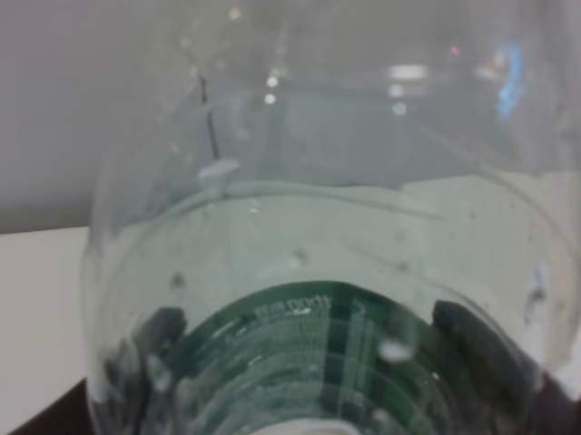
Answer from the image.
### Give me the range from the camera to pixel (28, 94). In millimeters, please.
390

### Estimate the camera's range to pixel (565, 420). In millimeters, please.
75

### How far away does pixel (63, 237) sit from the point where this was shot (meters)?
0.448

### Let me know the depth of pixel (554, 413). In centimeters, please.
7.7

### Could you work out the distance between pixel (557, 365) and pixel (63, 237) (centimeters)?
36.9

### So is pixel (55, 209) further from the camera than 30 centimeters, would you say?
yes

